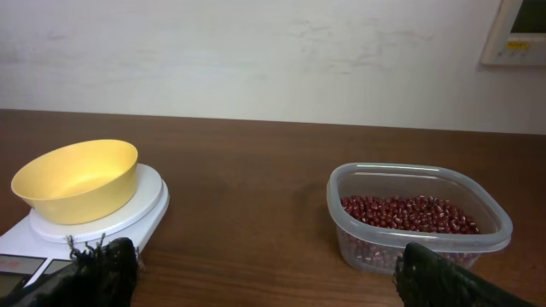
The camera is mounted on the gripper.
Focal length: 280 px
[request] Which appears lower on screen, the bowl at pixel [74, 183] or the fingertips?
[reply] The fingertips
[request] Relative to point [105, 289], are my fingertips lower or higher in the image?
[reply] Higher
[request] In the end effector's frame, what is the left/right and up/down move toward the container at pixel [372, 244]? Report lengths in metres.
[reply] Right by 0.092 metres and down by 0.108 metres
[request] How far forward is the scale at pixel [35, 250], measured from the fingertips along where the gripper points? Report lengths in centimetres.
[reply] 13.9 centimetres
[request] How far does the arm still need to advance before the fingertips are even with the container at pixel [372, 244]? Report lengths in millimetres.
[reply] 122 millimetres
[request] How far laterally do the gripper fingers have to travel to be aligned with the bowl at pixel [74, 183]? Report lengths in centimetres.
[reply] Left by 24.5 centimetres
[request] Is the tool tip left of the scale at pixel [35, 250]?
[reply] Nope
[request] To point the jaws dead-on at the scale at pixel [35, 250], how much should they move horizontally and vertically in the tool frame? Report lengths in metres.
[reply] Left by 0.240 metres and down by 0.135 metres
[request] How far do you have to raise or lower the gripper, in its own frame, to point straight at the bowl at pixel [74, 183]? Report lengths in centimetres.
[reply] Down by 10.5 centimetres
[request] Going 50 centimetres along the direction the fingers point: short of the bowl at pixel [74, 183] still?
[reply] Nope
